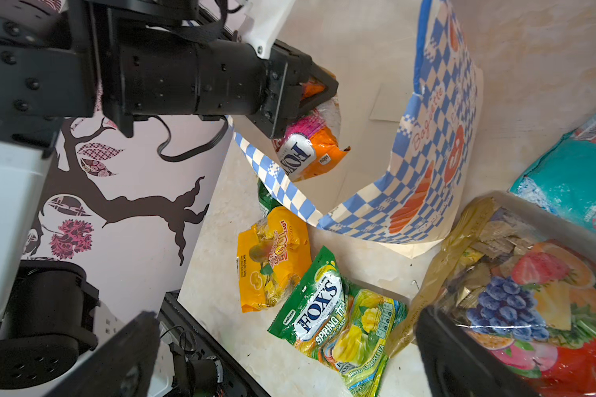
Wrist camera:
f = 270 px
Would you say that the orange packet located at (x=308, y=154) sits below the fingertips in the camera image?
no

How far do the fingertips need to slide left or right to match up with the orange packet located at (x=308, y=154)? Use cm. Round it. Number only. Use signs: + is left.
-2

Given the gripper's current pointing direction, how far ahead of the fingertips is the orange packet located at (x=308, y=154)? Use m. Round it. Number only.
0.19

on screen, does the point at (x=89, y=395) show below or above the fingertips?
below

